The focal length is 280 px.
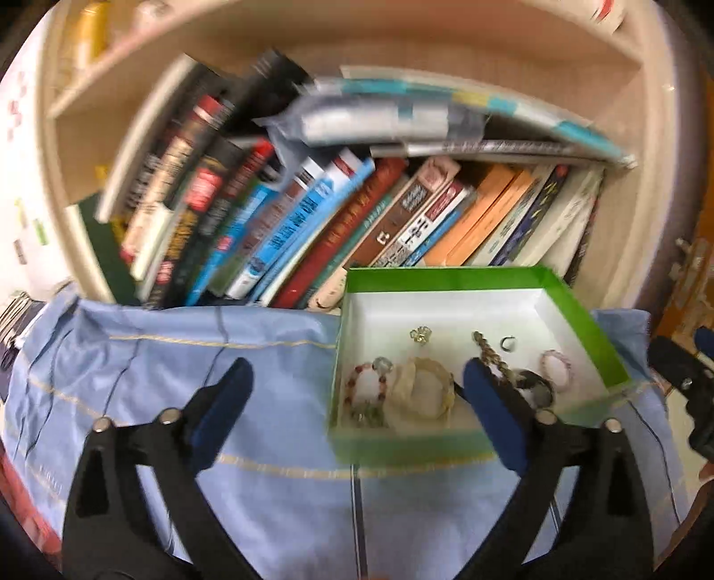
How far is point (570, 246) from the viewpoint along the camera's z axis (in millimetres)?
296

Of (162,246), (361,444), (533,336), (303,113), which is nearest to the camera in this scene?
(361,444)

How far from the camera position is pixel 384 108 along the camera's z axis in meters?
0.195

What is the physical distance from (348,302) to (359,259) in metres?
0.052

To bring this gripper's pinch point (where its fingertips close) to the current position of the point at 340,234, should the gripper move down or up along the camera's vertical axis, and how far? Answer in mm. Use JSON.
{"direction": "up", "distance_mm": 90}

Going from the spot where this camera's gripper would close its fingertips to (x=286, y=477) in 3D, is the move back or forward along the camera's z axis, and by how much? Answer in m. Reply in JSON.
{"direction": "forward", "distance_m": 0.056}

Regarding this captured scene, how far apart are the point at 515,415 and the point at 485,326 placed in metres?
0.283

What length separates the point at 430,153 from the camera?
0.714 ft

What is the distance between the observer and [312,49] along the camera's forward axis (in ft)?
1.018

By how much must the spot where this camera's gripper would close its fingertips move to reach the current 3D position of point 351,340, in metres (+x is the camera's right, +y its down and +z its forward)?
(-0.006, 0.030, 0.179)

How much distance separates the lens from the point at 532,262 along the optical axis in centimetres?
30.8

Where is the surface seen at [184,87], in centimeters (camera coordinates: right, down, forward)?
(-19.3, -21.8, 20.0)

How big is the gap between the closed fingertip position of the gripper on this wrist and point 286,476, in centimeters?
15.4

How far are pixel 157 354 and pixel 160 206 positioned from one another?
20.1cm

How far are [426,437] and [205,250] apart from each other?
29.6cm

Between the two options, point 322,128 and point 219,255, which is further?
point 219,255

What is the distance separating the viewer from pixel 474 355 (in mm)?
290

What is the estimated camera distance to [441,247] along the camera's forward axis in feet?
1.057

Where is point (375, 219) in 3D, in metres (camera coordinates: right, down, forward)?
(0.020, -0.071, 0.298)

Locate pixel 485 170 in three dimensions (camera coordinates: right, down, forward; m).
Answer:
(0.151, -0.133, 0.279)

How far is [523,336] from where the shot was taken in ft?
1.007

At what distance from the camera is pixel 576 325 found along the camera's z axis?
24.5 centimetres

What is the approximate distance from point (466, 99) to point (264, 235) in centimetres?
25.8

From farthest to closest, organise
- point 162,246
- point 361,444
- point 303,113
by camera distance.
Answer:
1. point 162,246
2. point 303,113
3. point 361,444

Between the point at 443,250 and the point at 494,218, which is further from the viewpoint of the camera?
the point at 443,250

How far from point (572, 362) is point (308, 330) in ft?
1.098

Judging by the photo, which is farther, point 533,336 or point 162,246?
point 533,336
